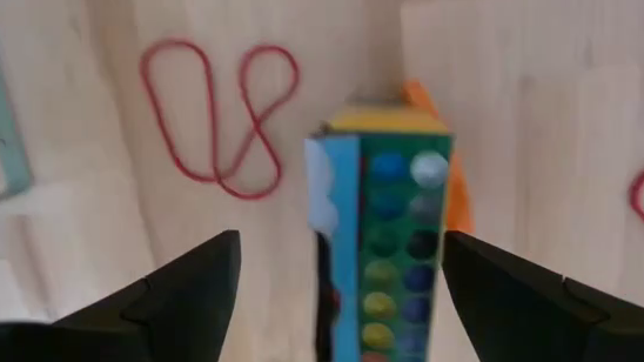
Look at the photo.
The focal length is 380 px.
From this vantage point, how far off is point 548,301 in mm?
66 mm
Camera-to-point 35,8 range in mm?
176 mm
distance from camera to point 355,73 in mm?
167 mm
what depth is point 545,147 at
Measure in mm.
166 mm
